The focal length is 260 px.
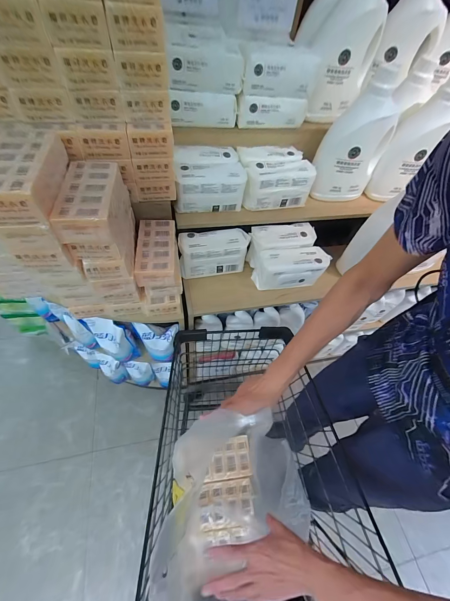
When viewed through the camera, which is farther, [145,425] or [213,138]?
[145,425]

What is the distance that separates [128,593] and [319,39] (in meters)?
1.779

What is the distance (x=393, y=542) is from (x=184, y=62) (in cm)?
174.2

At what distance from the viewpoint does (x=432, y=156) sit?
0.277 metres

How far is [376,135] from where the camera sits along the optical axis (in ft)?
2.244

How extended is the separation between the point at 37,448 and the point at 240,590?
1095 mm

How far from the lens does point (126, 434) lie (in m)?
1.151

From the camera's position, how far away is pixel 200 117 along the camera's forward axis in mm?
663

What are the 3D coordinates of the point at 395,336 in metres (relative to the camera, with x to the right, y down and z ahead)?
(0.303, 0.065, 0.464)

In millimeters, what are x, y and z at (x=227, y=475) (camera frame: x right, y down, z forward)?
(5, 421, 627)

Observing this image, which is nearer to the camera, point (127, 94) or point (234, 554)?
point (234, 554)

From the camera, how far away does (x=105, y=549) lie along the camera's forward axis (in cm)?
94.2

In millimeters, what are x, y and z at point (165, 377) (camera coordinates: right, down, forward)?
(-243, 311, 1058)

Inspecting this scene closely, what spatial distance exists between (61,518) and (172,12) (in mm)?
1664

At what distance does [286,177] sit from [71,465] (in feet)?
4.384

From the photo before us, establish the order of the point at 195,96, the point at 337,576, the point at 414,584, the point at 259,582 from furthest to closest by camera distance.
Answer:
1. the point at 414,584
2. the point at 195,96
3. the point at 259,582
4. the point at 337,576

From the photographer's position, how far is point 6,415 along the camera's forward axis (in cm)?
116.6

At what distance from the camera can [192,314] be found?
0.700 metres

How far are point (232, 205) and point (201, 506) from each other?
2.433 ft

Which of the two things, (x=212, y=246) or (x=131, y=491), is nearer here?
(x=212, y=246)

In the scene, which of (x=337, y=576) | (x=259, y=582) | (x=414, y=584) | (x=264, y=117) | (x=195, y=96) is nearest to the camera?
(x=337, y=576)

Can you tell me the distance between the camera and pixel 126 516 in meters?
0.990

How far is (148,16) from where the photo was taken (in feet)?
1.364
